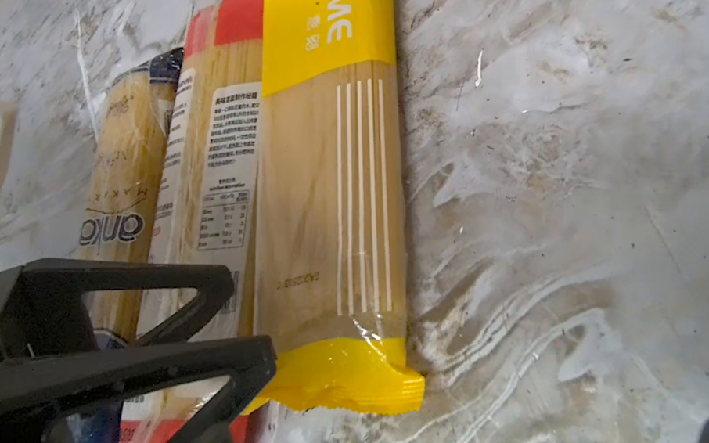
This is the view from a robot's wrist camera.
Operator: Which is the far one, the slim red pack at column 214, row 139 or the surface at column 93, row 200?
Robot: the surface at column 93, row 200
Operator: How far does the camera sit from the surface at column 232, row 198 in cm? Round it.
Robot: 32 centimetres
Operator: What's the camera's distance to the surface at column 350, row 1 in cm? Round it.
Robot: 29 centimetres
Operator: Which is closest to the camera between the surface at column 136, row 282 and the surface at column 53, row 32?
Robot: the surface at column 136, row 282
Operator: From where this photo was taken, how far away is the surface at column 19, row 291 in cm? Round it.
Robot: 25 centimetres
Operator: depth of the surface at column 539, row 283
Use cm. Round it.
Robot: 22 centimetres
